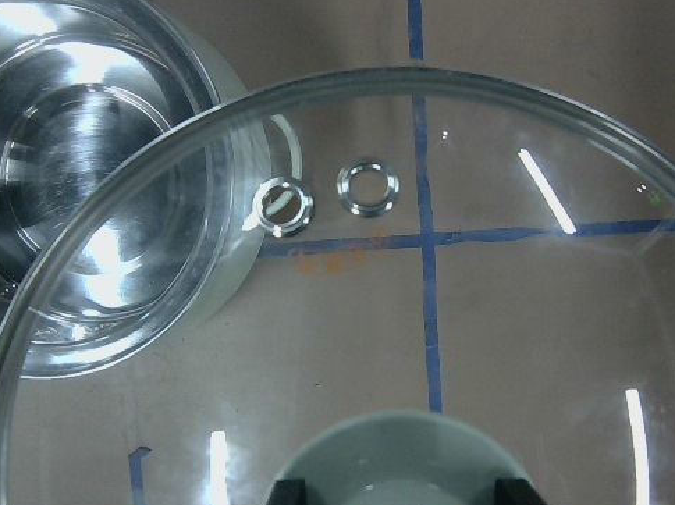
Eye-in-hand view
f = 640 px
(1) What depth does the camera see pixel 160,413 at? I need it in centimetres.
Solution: Approximately 51.6 cm.
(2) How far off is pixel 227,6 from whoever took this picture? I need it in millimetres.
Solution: Approximately 487 mm.
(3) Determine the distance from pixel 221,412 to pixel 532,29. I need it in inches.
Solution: 14.8 in
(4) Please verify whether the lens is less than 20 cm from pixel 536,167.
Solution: no
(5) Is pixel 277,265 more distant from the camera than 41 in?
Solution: no
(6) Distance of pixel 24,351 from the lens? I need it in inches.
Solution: About 7.8 in.
